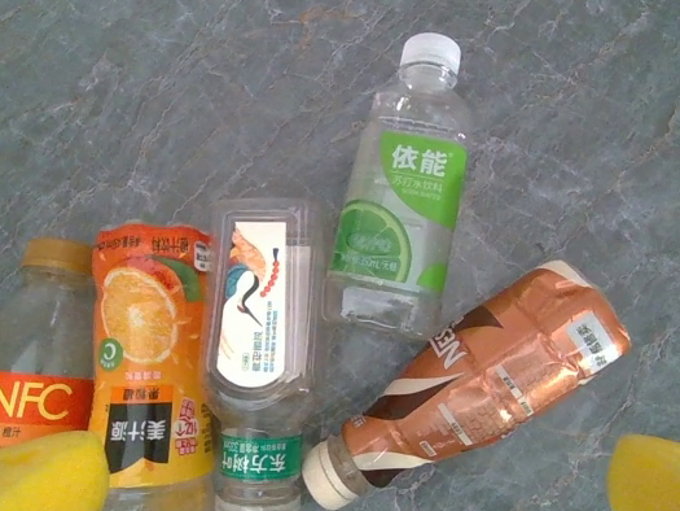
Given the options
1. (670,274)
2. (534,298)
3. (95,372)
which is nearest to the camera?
(534,298)

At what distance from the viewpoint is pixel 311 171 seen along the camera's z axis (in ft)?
1.015

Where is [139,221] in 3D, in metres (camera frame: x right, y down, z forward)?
(-0.124, -0.021, 0.317)

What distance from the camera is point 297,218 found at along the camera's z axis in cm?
24.4

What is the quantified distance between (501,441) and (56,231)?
0.295 meters

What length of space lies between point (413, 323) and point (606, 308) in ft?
0.271

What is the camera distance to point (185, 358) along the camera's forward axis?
0.248 metres

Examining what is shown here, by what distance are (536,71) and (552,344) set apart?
17.7 centimetres

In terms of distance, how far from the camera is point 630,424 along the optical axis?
10.17 inches

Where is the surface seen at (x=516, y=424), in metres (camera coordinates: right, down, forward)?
(0.080, 0.076, 0.224)

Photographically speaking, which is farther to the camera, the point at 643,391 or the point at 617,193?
the point at 617,193

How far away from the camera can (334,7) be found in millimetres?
330

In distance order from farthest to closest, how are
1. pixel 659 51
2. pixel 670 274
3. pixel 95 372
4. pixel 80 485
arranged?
pixel 659 51
pixel 670 274
pixel 95 372
pixel 80 485

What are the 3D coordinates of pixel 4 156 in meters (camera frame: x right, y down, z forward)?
(-0.221, -0.065, 0.340)

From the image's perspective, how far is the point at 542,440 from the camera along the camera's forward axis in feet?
0.861

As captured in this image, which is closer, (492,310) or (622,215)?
(492,310)

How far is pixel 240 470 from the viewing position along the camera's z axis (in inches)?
9.20

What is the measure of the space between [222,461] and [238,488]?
1.6cm

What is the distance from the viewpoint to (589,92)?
11.66 inches

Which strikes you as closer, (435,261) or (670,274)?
(435,261)

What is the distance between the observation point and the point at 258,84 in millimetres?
326

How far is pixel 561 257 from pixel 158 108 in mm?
265

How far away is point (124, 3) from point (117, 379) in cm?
25.9
